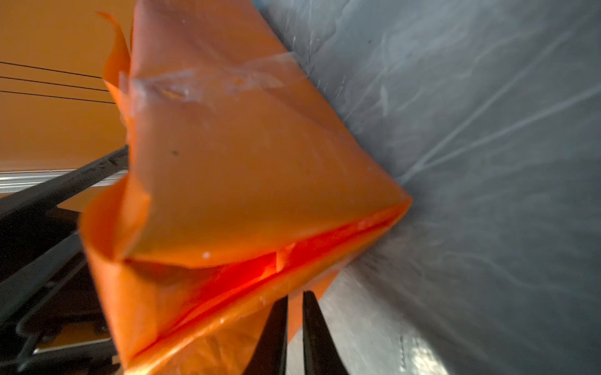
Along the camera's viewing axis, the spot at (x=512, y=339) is 58 millimeters out.
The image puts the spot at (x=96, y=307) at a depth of 114 millimeters.
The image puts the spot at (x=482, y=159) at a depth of 60 millimeters.
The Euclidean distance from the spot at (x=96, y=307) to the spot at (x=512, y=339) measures 178 millimeters.
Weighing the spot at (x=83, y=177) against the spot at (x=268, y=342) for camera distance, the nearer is the spot at (x=268, y=342).
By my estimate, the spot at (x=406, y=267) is 81 millimeters from the camera.
